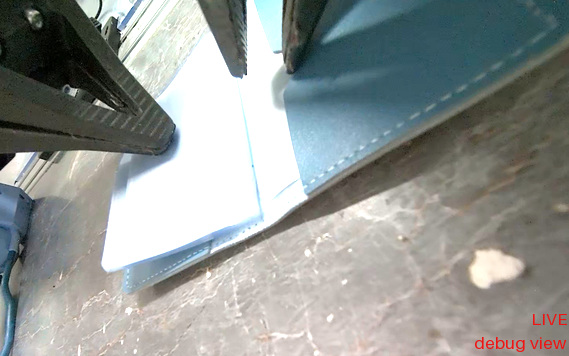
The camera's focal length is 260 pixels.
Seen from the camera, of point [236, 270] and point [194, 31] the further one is point [194, 31].
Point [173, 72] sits 6.6 in from the camera.
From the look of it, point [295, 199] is 3.2 in from the camera.
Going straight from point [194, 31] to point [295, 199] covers 5.3 in.
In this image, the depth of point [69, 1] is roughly 4.5 in.
